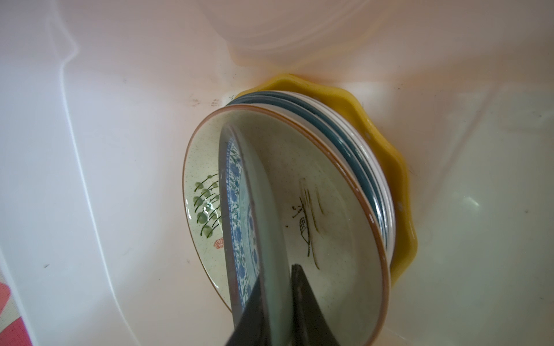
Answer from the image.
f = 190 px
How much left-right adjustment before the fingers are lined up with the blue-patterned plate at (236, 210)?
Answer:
1.2 inches to the left
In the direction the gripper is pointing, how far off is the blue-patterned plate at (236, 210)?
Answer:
2.2 inches
